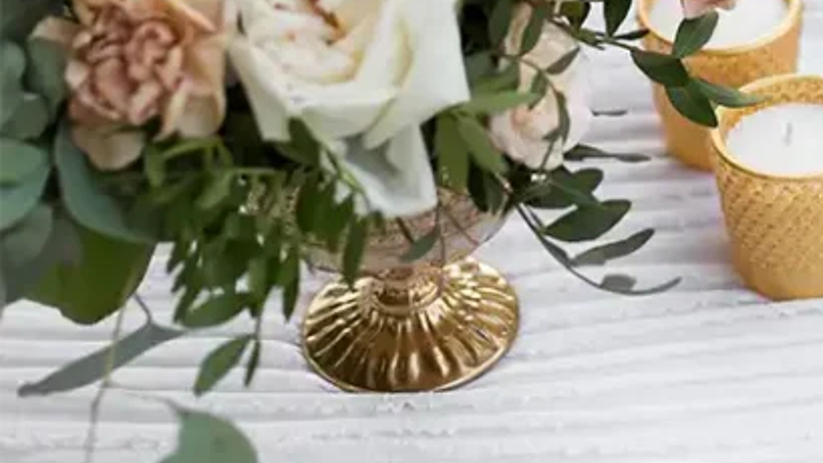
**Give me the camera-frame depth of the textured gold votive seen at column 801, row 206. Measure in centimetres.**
About 124.2 centimetres

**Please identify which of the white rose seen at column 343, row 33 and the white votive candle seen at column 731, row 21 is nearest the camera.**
The white rose

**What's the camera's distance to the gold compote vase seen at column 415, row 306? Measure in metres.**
About 1.239 metres

